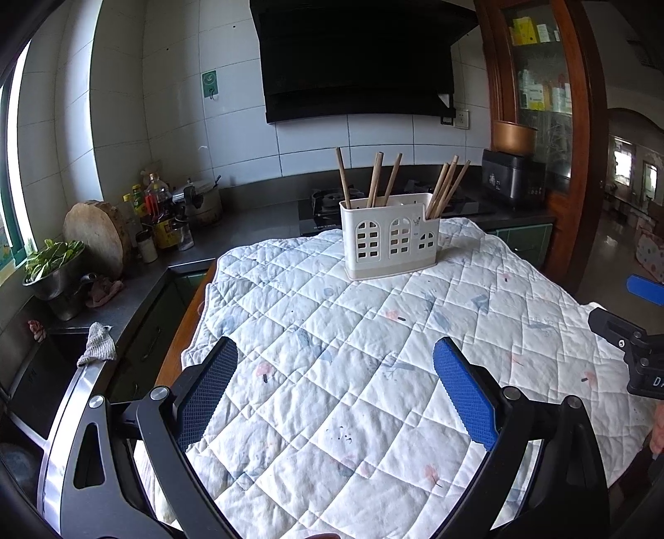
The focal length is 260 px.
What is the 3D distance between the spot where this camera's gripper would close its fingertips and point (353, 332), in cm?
26.1

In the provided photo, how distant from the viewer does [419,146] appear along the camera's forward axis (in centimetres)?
116.6

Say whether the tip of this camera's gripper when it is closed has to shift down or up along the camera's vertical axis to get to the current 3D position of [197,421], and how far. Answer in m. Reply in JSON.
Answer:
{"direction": "down", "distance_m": 0.018}

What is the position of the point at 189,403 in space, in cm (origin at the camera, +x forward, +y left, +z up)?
(6.5, 4.7, -4.4)

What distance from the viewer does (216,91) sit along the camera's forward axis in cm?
88.5

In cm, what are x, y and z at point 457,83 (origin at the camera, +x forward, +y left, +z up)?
(99.7, -66.1, 99.7)

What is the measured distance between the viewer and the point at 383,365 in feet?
1.052

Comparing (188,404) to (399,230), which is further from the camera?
(399,230)

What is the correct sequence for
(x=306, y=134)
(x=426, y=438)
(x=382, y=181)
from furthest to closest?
(x=382, y=181)
(x=306, y=134)
(x=426, y=438)

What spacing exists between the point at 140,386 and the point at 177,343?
0.809 ft

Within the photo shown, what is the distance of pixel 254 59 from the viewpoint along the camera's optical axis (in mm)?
839

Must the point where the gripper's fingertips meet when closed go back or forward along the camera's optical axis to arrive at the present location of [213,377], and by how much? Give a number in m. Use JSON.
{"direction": "back", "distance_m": 0.045}

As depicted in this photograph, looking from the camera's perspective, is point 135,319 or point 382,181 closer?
point 135,319

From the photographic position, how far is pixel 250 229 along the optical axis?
902mm

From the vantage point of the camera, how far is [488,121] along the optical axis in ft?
3.655

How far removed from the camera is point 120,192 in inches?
28.55

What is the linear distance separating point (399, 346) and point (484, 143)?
142.0cm

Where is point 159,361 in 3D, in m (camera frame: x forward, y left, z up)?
(0.558, 0.491, -0.260)

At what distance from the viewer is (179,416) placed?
0.059 metres

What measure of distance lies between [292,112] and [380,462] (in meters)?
1.175

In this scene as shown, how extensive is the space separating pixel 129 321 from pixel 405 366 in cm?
61.7

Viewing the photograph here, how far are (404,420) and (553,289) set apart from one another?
16.64 inches

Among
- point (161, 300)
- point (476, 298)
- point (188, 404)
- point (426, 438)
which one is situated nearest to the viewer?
point (188, 404)

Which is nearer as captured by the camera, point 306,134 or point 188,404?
point 188,404

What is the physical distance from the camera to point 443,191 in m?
0.425

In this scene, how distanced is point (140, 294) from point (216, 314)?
0.356 m

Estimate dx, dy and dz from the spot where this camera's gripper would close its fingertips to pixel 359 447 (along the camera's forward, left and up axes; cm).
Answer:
(9.1, -2.6, -15.4)
